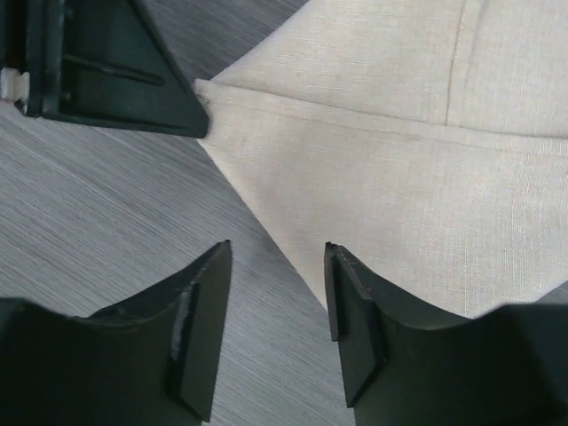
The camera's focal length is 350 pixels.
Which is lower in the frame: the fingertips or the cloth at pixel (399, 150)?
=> The fingertips
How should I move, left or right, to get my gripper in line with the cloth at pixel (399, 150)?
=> Right
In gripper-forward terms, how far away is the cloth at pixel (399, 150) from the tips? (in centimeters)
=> About 8.4cm
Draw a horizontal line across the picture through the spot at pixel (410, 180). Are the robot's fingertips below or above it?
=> Below
